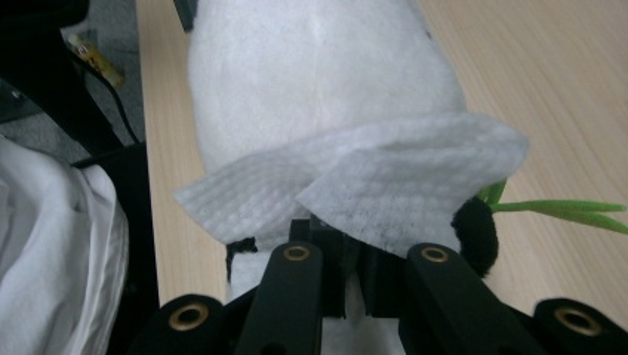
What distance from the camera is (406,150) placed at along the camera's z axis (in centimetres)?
9.4

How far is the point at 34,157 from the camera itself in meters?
0.342

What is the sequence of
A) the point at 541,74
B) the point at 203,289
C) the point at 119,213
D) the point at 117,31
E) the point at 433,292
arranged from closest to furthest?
1. the point at 433,292
2. the point at 203,289
3. the point at 541,74
4. the point at 119,213
5. the point at 117,31

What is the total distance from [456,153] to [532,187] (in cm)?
21.4

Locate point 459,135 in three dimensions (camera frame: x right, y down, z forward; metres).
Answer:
(0.043, -0.013, 0.095)

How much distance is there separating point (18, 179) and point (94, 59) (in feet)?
3.096

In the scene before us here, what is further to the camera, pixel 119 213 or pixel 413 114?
pixel 119 213

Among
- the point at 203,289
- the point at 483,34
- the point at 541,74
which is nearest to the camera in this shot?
the point at 203,289

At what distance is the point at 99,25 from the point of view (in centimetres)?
130.5

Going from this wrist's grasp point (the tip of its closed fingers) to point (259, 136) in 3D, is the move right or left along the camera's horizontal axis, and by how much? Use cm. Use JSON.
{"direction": "left", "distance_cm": 2.7}

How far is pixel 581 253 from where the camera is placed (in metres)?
0.235

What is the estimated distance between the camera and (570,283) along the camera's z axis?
0.228 m

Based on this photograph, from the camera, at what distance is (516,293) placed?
229 mm

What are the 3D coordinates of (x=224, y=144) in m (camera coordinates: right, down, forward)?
(-0.033, -0.013, 0.118)

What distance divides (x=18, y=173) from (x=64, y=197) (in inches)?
2.32

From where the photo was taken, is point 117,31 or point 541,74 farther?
point 117,31

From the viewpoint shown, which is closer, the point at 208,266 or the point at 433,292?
the point at 433,292

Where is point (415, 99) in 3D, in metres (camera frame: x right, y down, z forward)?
(0.035, -0.027, 0.108)

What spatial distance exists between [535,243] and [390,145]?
213mm

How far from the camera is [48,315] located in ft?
0.857

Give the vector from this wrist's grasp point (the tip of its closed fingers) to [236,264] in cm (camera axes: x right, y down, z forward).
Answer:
(-3.6, 2.2, 0.2)

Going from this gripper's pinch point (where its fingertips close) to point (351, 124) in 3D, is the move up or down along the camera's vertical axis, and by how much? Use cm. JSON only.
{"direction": "up", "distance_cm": 2.5}

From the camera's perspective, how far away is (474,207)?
3.86 inches

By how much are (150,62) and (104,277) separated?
21.9 cm

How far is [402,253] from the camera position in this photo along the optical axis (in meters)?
0.078

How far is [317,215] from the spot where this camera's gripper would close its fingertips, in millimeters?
26

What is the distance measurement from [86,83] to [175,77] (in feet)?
3.809
